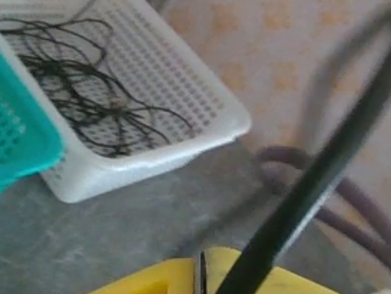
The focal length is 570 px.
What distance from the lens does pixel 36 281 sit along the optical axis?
1.661 feet

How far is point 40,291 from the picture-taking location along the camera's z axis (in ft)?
1.65

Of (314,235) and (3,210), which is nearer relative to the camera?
(3,210)

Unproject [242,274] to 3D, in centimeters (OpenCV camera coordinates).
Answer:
(0.6, 1.5, 7.1)

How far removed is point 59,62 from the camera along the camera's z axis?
28.13 inches

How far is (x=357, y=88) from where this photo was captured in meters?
0.77

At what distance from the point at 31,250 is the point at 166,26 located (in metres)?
0.34

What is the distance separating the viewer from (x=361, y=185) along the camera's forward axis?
0.78 metres

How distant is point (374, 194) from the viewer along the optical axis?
773 mm

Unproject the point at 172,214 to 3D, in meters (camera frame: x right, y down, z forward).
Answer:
(-0.026, 0.074, 0.652)

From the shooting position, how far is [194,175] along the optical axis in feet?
2.36

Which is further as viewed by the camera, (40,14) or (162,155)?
(40,14)

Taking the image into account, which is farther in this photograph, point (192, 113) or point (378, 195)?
point (378, 195)

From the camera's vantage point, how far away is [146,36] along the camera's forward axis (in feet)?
2.43

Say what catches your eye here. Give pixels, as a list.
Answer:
- thin black cable [321, 165]

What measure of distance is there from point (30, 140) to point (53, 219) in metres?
0.10

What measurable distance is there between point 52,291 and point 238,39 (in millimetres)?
511

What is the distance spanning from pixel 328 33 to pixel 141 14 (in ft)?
0.87
